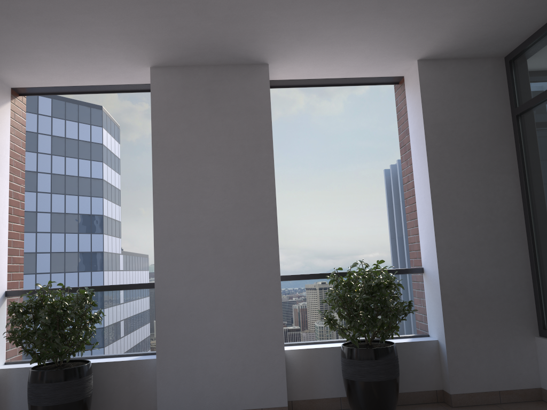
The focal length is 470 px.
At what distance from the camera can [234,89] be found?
400 cm

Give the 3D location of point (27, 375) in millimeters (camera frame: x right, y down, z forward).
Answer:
(-1943, 1344, 3742)

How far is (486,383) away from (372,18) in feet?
9.72

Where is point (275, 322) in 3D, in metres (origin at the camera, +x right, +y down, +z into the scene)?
(0.01, 0.93, 3.76)

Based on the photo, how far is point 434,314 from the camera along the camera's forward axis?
4.01 meters

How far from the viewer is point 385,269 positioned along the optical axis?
12.0 ft

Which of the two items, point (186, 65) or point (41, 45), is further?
point (186, 65)

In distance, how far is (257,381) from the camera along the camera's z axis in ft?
12.1

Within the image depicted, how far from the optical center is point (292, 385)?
3845 millimetres

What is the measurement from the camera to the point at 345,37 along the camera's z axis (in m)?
3.64

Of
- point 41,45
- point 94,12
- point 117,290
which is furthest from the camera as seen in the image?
point 117,290

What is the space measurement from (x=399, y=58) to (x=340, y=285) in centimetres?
201

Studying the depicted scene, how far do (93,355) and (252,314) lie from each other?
1.42 meters

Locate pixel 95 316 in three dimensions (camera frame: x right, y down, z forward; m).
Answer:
(-1.33, 0.83, 3.55)

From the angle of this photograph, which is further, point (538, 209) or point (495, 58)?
point (495, 58)

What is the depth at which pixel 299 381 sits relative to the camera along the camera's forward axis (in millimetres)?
3855

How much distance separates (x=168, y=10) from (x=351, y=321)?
252cm

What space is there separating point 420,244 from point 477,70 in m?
1.61

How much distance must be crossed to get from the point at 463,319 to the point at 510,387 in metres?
0.64

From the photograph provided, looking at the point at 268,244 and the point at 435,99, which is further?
the point at 435,99

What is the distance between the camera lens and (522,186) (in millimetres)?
4006

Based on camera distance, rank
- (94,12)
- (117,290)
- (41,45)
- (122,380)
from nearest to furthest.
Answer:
(94,12) < (41,45) < (122,380) < (117,290)

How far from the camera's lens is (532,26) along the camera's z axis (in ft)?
11.9
